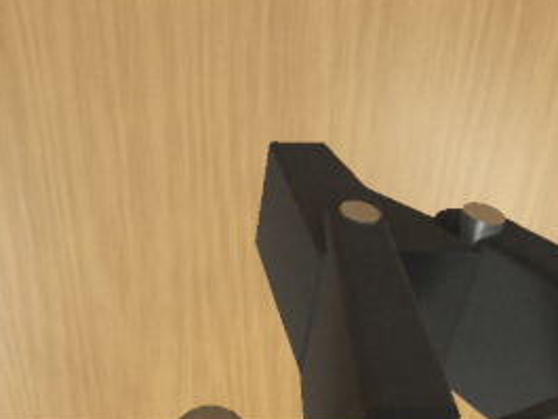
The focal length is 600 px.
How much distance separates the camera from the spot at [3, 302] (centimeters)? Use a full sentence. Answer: The range from the camera to the spot at [3, 302] is 22.3 cm.
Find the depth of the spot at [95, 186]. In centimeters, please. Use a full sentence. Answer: The spot at [95, 186] appears at a camera distance of 20.2 cm.
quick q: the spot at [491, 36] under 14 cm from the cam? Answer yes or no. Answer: no
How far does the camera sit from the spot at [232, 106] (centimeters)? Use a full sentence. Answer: The camera is separated from the spot at [232, 106] by 19.6 cm.
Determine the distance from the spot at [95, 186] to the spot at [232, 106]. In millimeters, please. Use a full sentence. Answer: In the real scene, the spot at [95, 186] and the spot at [232, 106] are separated by 55 mm, point to point.
